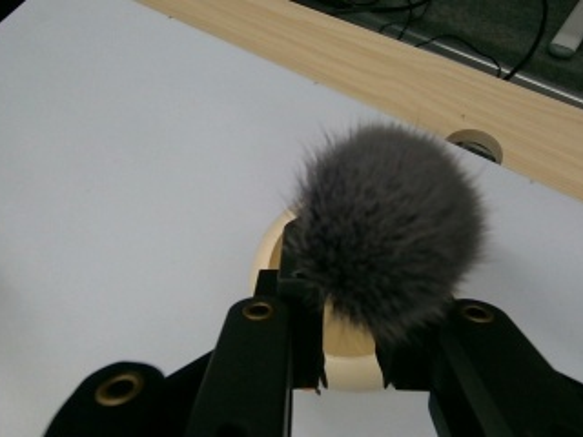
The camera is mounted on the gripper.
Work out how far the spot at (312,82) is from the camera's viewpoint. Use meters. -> Approximately 0.360 m.
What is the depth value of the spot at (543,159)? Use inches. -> Approximately 12.2 in.
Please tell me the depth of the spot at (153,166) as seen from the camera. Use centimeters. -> Approximately 35.8 cm.
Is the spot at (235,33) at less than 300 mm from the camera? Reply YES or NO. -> NO.
